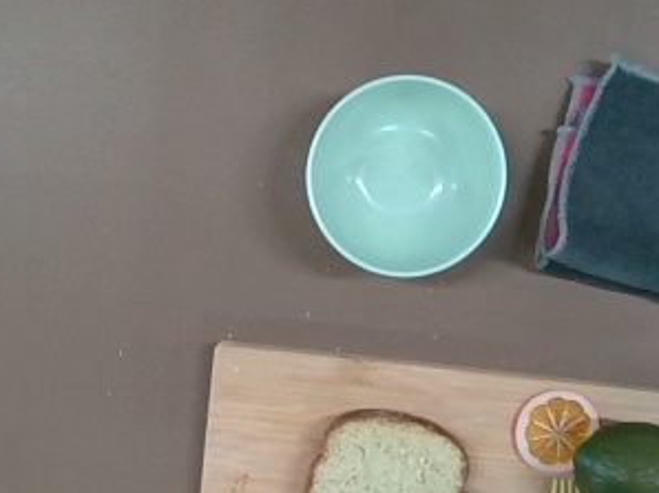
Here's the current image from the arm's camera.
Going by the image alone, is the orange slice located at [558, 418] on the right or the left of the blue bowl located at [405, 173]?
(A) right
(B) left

(A)

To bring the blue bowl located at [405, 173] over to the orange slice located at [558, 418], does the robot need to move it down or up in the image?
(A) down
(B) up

(A)

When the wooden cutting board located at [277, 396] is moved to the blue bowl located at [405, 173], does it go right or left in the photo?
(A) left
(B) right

(B)

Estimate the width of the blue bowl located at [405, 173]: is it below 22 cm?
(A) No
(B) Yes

(B)

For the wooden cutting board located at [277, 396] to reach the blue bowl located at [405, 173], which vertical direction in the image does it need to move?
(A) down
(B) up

(B)

